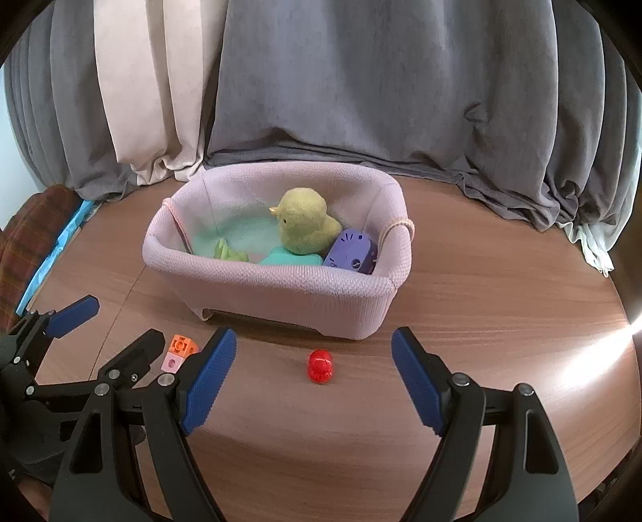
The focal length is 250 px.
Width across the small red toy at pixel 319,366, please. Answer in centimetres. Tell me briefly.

2.3 cm wide.

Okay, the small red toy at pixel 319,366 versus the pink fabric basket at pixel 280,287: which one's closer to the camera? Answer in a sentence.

The pink fabric basket is nearer.

